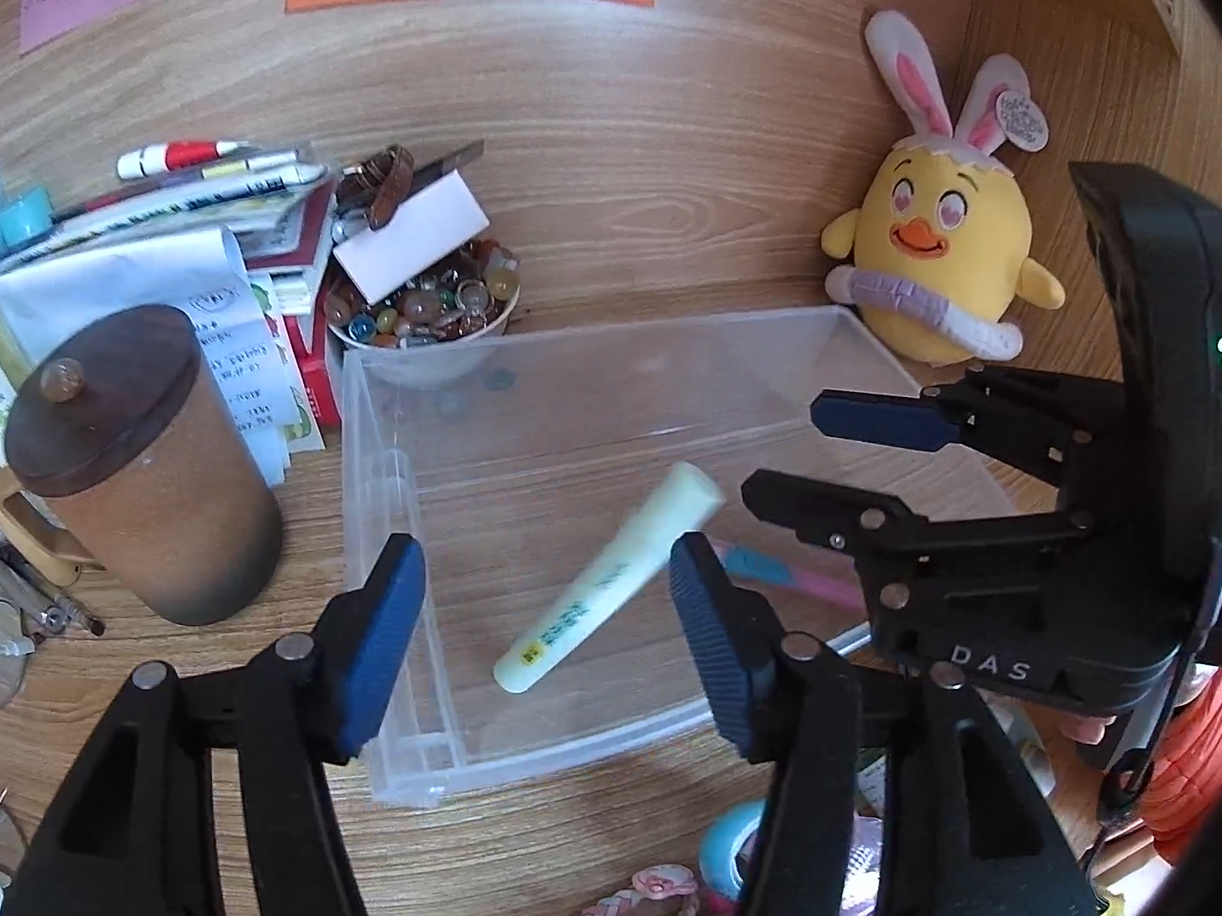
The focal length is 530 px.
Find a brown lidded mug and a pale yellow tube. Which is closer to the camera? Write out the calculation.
Brown lidded mug: at (138, 458), depth ≈ 12.3 cm
Pale yellow tube: at (610, 577), depth ≈ 15.5 cm
Compare the depths: 12.3 < 15.5
Answer: brown lidded mug
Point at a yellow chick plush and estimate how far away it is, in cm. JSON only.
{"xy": [933, 261], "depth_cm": 28.3}
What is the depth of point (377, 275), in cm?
23.9
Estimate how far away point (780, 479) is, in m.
0.15
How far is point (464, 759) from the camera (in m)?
0.16
